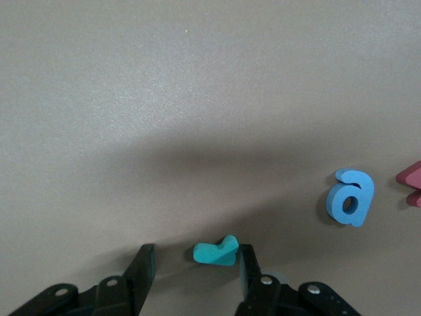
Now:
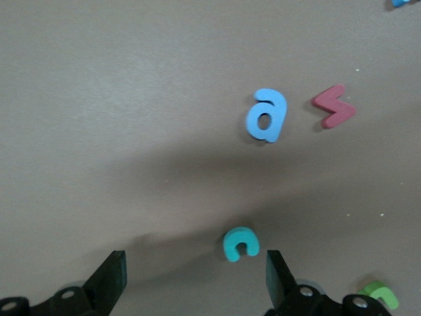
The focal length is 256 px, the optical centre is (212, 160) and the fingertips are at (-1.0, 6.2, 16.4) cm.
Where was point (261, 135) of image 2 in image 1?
[346, 219]
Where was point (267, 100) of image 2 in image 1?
[353, 183]
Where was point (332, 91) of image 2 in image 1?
out of view
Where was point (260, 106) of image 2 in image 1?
[345, 189]
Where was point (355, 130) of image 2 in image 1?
out of view
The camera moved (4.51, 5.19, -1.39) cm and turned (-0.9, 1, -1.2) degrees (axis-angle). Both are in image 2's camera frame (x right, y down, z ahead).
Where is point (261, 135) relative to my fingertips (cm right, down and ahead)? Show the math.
Same point in image 1: (346, 219)
Lens distortion: small
Without the rotation = (346, 219) rotated by (0.9, -1, 1.2) degrees = (339, 217)
Shift in y = 217 - 135 = 82 px
Pixels from centre = 217 - 160 = 57 px
Depth = (focal length * move down - pixels from centre * move ahead) / shift = (256 * 5.19 - 57 * (-1.39)) / 82 = (1328.64 - (-79.23)) / 82 = 1407.87 / 82 = 17.2 cm
Right of the camera = (x - centre x) * depth / focal length = (261 - 212) * 17.2 / 256 = 3.3 cm
Down from the camera = (y - centre y) * depth / focal length = (135 - 160) * 17.2 / 256 = -1.7 cm
From the fingertips = (right, down, depth) - fingertips = (3.3, -1.7, 17.2) - (-1.0, 6.2, 16.4) = (4.3, -7.9, 0.8) cm
Between the fingers? no
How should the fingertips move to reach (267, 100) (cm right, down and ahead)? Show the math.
Same point in image 1: (353, 183)
Lens distortion: small
Without the rotation = (353, 183) rotated by (0.9, -1, 1.2) degrees = (347, 182)
Shift in y = 182 - 100 = 82 px
Pixels from centre = 182 - 160 = 22 px
Depth = (focal length * move down - pixels from centre * move ahead) / shift = (256 * 5.19 - 22 * (-1.39)) / 82 = (1328.64 - (-30.58)) / 82 = 1359.22 / 82 = 16.6 cm
Right of the camera = (x - centre x) * depth / focal length = (267 - 212) * 16.6 / 256 = 3.6 cm
Down from the camera = (y - centre y) * depth / focal length = (100 - 160) * 16.6 / 256 = -3.9 cm
From the fingertips = (right, down, depth) - fingertips = (3.6, -3.9, 16.6) - (-1.0, 6.2, 16.4) = (4.6, -10.1, 0.2) cm
Between the fingers? no
